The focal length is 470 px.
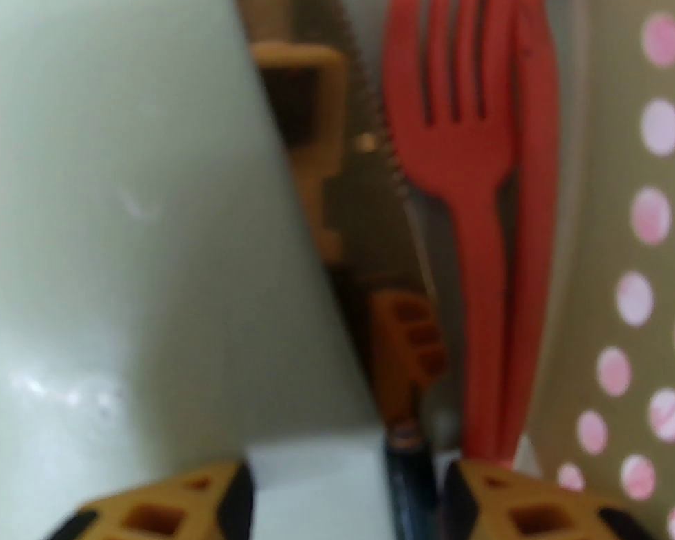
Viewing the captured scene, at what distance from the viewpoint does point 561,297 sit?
0.261 ft

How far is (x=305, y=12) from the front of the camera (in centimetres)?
6.0

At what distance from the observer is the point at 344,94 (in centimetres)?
6.5

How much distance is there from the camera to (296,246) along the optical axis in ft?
0.245

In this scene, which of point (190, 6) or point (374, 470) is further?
point (374, 470)

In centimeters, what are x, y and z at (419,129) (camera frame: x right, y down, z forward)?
(1.2, -2.1, 6.7)

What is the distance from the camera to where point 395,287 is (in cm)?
7.5

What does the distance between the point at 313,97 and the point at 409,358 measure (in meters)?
0.046

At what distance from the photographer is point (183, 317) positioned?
0.249 feet

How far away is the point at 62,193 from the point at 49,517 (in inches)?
3.49

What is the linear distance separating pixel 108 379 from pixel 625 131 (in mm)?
100

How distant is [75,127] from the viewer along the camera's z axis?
0.062m

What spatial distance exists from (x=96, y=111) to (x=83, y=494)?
3.40 inches

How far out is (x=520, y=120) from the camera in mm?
67

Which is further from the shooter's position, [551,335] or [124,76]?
[551,335]

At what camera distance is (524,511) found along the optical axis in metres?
0.068

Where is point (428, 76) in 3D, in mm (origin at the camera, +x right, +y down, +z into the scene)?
(14, -30, 66)

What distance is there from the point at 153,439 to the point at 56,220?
4.7 centimetres

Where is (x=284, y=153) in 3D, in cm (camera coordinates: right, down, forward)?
(-0.8, -1.8, 6.8)

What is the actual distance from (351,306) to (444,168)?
27mm
